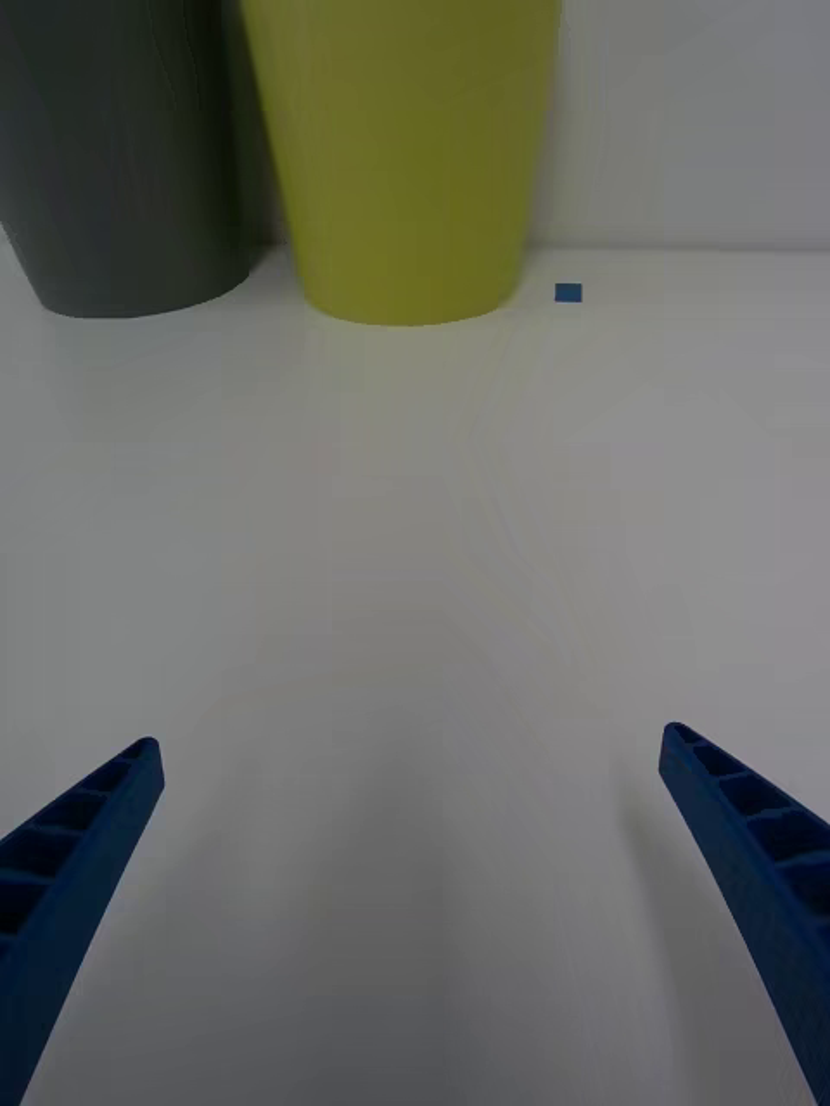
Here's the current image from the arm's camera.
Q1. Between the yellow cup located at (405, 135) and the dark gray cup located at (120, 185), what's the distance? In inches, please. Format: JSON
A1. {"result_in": 7.2}

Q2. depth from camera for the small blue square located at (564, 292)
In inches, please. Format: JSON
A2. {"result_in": 19.1}

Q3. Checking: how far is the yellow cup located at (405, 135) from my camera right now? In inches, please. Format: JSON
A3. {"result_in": 14.3}

